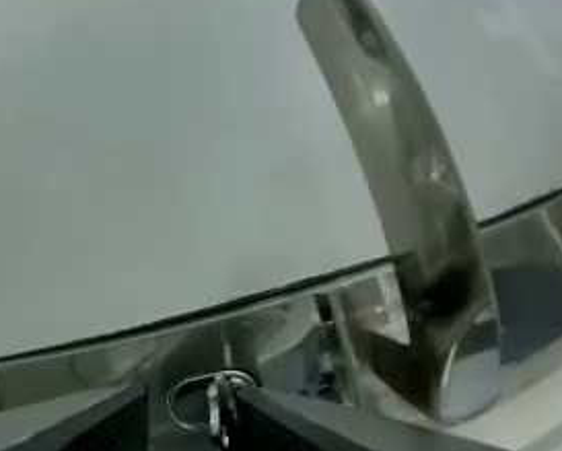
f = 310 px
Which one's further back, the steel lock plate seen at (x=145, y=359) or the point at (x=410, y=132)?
the steel lock plate seen at (x=145, y=359)
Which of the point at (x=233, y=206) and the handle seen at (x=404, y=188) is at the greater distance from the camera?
the point at (x=233, y=206)
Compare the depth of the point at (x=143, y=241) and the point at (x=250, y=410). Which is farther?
the point at (x=143, y=241)
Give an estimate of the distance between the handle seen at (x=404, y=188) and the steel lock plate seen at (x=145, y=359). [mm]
approximately 113 millimetres
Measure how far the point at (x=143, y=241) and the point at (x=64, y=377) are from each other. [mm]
approximately 75 millimetres
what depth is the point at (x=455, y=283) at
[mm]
approximately 70 millimetres
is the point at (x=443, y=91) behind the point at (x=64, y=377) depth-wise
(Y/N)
Y
